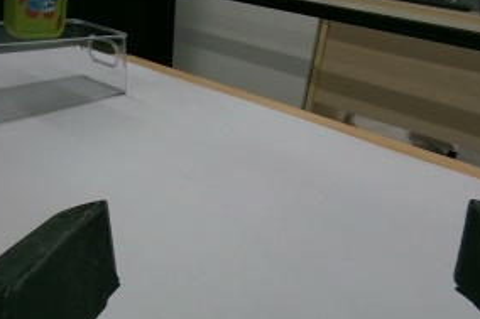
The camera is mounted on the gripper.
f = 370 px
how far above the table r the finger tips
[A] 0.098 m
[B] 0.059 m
A

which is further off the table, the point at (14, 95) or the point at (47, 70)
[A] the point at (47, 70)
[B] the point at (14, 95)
A

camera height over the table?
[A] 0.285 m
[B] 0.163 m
B

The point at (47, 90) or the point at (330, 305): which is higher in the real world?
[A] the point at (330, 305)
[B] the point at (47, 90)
B

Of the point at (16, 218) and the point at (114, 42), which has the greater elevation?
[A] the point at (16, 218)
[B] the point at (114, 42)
B

